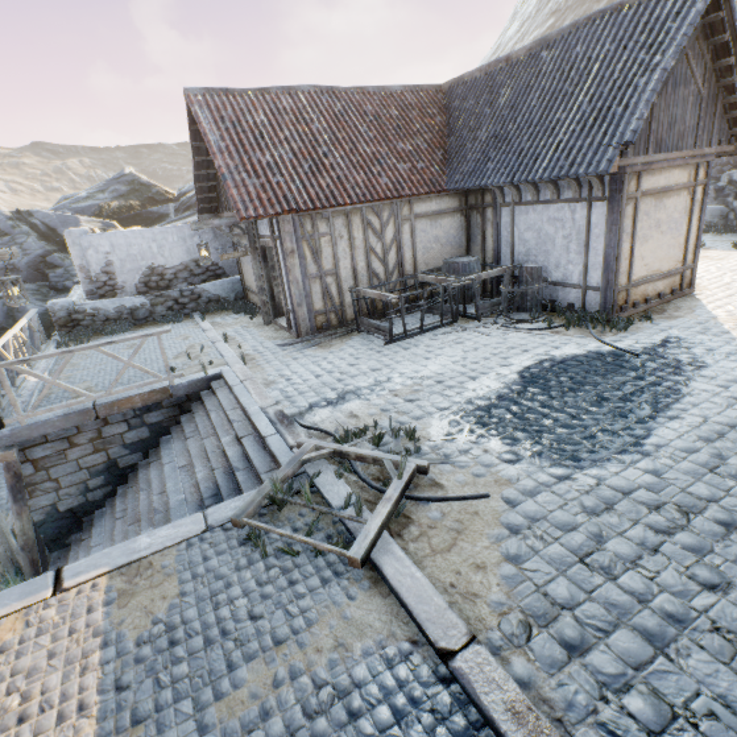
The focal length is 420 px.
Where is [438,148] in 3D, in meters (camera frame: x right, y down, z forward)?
(1.90, -6.09, 11.43)

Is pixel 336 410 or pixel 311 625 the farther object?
pixel 336 410

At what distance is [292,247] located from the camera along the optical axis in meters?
9.31

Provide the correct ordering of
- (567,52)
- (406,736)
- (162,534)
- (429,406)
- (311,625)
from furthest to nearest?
(567,52) > (429,406) > (162,534) > (311,625) > (406,736)

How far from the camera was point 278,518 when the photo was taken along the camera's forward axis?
4.56m

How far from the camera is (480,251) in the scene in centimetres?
1155

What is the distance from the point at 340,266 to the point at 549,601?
322 inches

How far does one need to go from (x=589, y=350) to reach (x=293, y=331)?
647 centimetres

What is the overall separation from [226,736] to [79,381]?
8724 mm

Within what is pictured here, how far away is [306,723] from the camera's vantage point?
2803 mm

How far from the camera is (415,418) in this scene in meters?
6.14

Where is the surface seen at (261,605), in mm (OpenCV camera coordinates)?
(-907, 1984, 3614)

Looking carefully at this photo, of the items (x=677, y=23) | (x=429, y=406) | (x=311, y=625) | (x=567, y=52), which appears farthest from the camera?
(x=567, y=52)

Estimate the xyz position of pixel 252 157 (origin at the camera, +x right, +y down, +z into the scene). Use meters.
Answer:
(-2.66, -4.83, 9.31)

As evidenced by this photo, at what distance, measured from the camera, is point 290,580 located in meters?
3.82

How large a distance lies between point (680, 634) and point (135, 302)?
14903 mm

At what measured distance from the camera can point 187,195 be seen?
26860 millimetres

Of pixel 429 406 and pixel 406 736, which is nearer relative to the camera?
pixel 406 736

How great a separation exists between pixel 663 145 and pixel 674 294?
3279mm

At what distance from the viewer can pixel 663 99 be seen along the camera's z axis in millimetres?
7857

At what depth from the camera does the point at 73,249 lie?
42.0 ft

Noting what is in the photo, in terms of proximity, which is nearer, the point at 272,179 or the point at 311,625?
the point at 311,625

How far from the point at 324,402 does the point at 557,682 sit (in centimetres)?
472
